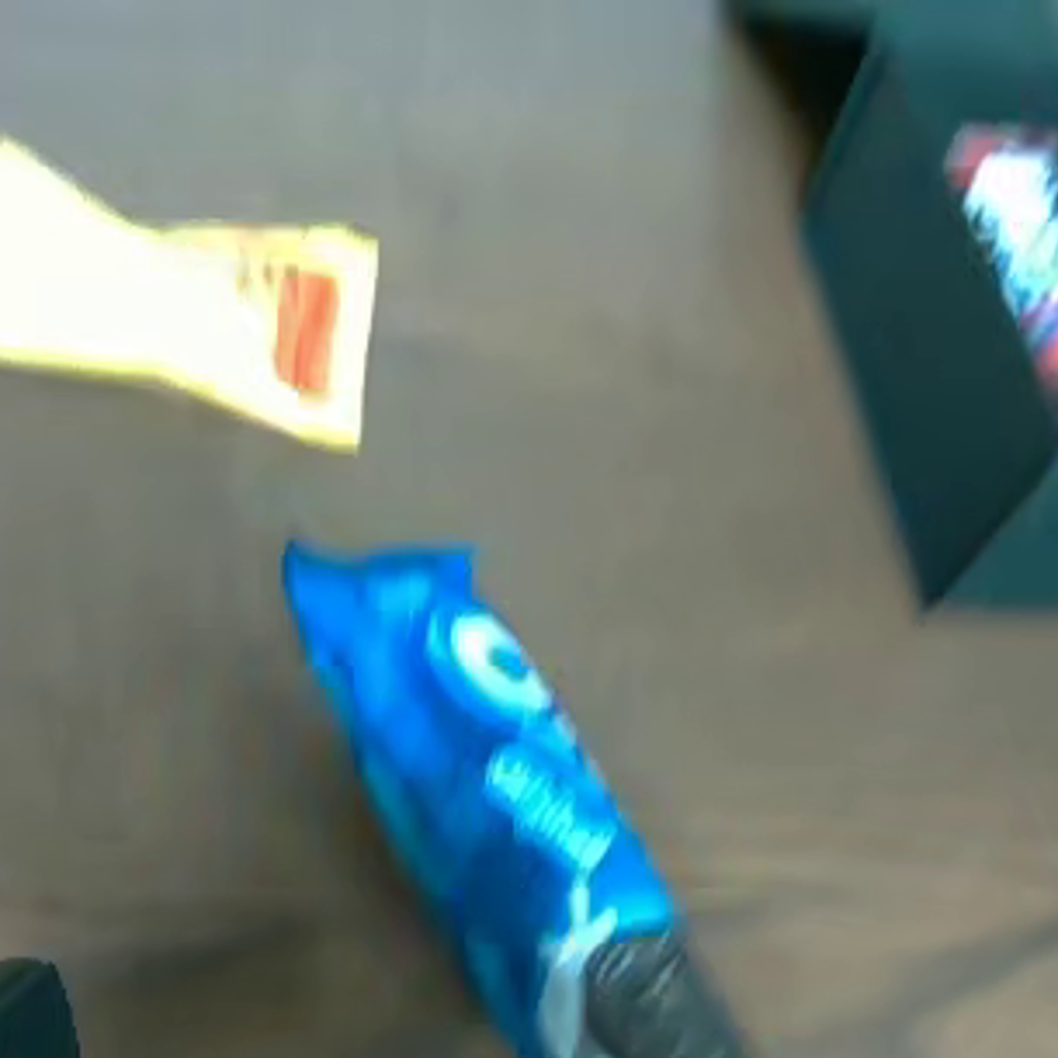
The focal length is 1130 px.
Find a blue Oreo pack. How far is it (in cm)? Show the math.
Position in the image: (518, 848)
Opposite edges: (457, 951), (643, 849)
Apparent span = sqrt((643 - 457)^2 + (951 - 849)^2) = 212 px
True span: about 4.5 cm
Distance = focal length * true span / apparent span = 1130 * 4.5 / 212 = 24.0 cm
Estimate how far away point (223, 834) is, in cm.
25.9
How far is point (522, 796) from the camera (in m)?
0.24
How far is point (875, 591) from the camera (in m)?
0.34
